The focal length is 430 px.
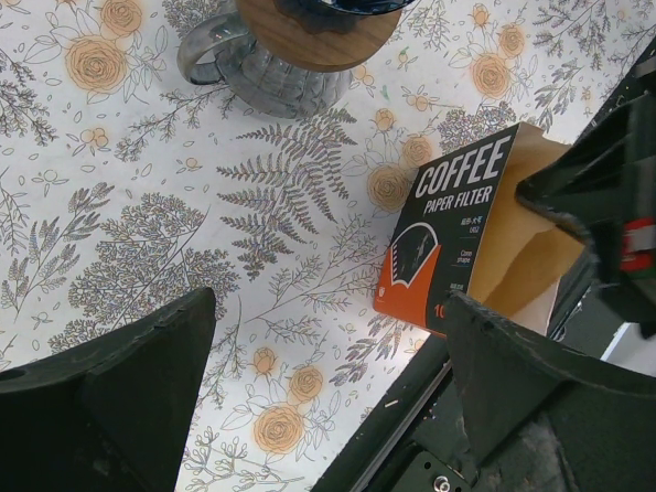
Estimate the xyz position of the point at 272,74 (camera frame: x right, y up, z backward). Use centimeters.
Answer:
(-3.6, 11.2, -27.9)

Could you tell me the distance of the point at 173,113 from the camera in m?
0.318

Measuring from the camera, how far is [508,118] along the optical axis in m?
0.396

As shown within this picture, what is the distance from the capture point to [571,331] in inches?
16.19

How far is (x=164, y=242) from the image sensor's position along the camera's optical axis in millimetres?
317

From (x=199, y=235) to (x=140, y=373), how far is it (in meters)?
0.240

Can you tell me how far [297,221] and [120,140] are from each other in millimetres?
141

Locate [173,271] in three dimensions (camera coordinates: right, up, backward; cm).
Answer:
(-11.4, -1.9, -31.9)

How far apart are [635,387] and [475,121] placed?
35.7 cm

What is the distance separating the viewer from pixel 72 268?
0.988 ft

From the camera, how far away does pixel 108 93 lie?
0.307 meters

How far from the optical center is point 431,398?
0.380 meters

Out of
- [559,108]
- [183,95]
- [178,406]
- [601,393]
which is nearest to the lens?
[601,393]

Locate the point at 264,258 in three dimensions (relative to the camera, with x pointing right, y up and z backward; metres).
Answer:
(-0.050, -0.010, -0.337)

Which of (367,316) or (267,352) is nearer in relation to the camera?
(267,352)

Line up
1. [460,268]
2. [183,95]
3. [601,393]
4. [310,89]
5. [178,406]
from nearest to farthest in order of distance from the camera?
1. [601,393]
2. [178,406]
3. [460,268]
4. [310,89]
5. [183,95]

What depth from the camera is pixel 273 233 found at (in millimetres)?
339

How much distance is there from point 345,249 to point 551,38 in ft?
0.958

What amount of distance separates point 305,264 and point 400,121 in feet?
0.480

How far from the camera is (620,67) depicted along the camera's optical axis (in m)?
0.431

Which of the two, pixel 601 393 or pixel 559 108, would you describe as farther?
pixel 559 108

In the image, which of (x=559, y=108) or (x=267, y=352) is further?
(x=559, y=108)

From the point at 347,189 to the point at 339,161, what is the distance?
2.4cm
